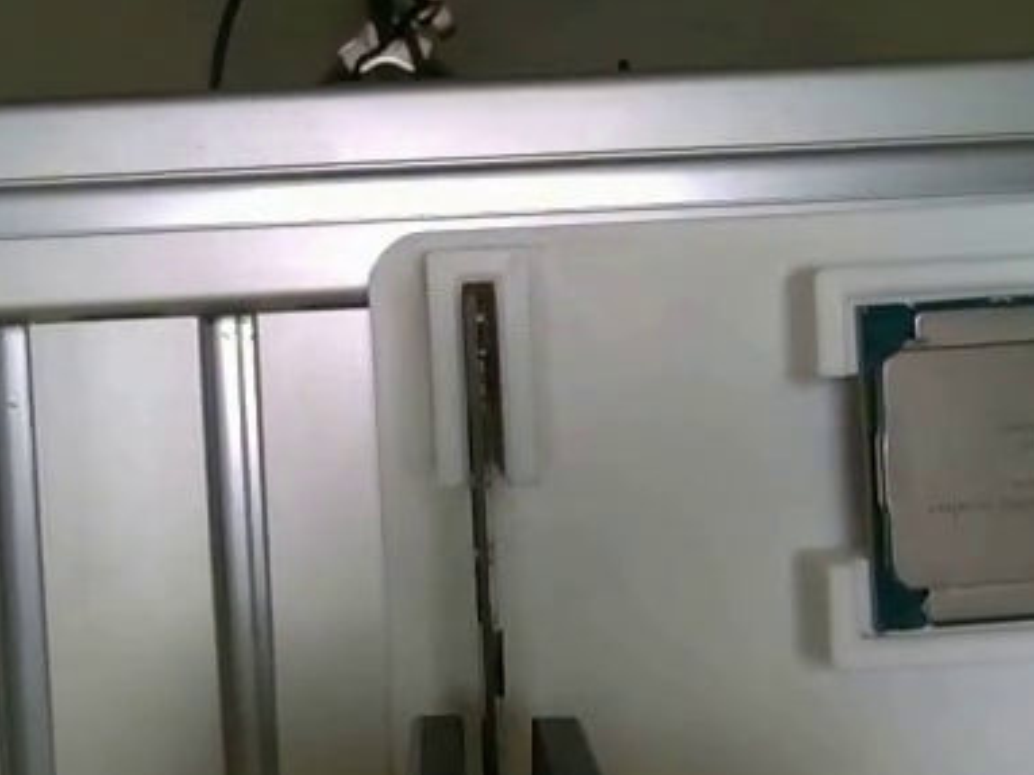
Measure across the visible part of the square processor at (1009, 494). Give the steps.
True span ≈ 5.2 cm
Edges: (997, 297), (1018, 620)
Span in pixels = sqrt((1018 - 997)^2 + (620 - 297)^2) = 324 px
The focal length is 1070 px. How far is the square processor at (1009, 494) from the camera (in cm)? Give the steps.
Distance from the camera = focal length * true span / span in pixels = 1070 * 5.2 / 324 = 17.2 cm
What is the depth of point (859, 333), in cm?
16.9
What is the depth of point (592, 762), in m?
0.132
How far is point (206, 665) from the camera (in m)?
0.186
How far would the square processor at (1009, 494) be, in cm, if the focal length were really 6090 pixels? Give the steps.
Distance from the camera = focal length * true span / span in pixels = 6090 * 5.2 / 324 = 97.7 cm
